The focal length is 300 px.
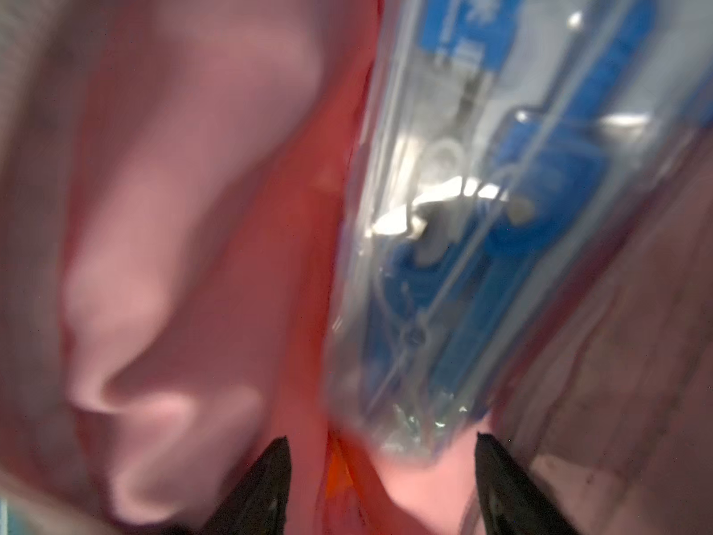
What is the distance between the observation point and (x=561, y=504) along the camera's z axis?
2.82 inches

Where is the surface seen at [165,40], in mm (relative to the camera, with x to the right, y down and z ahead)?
(-32, -35, 55)

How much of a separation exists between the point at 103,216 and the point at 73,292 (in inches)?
0.56

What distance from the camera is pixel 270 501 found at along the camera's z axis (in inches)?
2.99

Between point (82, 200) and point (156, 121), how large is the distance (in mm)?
18

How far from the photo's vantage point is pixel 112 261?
0.059 meters

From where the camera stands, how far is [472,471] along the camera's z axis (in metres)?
0.092

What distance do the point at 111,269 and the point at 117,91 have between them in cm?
2.9

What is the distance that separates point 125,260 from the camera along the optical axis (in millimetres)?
60

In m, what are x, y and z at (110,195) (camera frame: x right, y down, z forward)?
(-0.042, -0.011, 0.056)

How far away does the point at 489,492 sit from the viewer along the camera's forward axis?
76mm

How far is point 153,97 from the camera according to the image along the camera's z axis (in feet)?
0.181

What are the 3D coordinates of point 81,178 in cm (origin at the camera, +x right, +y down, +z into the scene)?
(-4.6, -1.4, 5.5)

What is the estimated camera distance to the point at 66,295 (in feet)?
0.191

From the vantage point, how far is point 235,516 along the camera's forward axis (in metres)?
0.065
